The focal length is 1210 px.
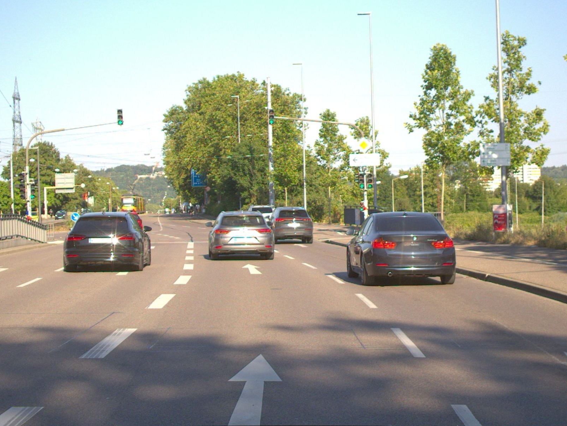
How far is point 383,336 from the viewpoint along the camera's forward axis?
1451cm

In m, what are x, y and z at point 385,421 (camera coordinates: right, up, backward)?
(0.74, -1.50, -8.79)

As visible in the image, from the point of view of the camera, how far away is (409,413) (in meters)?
9.03

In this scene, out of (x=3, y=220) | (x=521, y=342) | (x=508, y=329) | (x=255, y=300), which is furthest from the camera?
(x=3, y=220)

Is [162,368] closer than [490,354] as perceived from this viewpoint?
Yes

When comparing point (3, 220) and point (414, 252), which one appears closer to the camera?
point (414, 252)

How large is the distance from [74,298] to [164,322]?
4.49m

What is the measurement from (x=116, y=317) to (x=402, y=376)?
22.3ft

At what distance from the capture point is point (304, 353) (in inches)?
504

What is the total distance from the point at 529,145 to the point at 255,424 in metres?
37.6

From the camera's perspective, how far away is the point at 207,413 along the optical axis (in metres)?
9.03

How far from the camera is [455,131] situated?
56336mm

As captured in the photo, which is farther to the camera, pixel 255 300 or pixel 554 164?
pixel 554 164

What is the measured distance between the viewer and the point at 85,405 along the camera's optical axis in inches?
378

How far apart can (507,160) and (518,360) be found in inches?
1127

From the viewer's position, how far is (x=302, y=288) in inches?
890

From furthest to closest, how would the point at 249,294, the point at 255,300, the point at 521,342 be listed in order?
the point at 249,294
the point at 255,300
the point at 521,342

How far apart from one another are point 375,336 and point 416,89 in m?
49.1

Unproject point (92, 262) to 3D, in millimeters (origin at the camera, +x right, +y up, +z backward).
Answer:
(-4398, -1128, -28006)

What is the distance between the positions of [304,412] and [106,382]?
7.71ft

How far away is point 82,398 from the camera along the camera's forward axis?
9.88 m

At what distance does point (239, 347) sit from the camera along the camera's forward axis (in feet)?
43.9

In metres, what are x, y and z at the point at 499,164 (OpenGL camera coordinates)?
(7.15, 1.60, -40.14)
